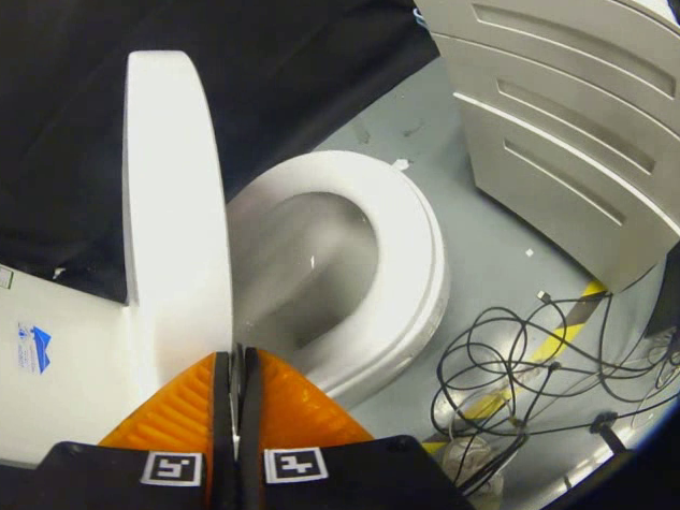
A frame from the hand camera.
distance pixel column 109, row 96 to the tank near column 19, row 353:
783 mm.
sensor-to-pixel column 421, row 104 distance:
1068 mm.
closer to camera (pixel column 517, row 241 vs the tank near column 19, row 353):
The tank near column 19, row 353.
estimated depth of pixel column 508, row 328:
680 mm.
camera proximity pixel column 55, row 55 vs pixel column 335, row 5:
Pixel column 55, row 55.
